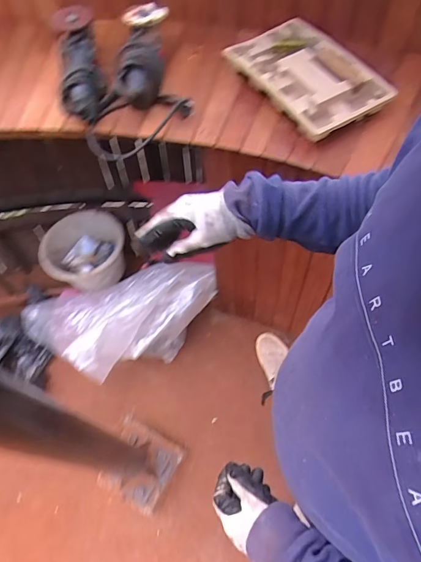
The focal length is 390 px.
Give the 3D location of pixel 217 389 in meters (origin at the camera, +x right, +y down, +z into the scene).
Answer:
(0.024, 0.374, 1.356)

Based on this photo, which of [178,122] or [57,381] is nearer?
[178,122]

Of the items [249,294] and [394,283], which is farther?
[249,294]

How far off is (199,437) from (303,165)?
942mm

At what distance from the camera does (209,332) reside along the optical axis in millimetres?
1443

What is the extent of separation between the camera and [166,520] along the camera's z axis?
118.6cm

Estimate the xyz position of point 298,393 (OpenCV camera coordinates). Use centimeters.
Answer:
(8.3, 10.5, 36.8)

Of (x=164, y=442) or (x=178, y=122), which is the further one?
(x=164, y=442)

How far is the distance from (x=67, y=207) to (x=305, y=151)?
1018 mm

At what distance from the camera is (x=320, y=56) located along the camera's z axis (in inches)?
30.31

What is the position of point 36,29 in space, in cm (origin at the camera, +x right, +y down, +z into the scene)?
(-38.5, -55.5, 87.0)

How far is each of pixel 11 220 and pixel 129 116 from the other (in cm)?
86.9

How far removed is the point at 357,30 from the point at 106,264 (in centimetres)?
94.4

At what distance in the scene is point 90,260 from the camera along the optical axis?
4.547 ft

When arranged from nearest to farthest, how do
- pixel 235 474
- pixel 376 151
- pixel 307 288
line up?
pixel 235 474
pixel 376 151
pixel 307 288

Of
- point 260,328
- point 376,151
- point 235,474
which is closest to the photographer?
point 235,474

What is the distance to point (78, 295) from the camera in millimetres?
1406

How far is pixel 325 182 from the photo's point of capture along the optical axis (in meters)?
0.500

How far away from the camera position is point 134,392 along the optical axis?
53.29 inches

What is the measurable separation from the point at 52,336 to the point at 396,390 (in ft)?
4.077

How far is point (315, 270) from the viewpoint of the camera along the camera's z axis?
97.3 centimetres

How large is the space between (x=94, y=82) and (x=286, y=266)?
25.16 inches

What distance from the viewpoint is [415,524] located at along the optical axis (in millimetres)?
218
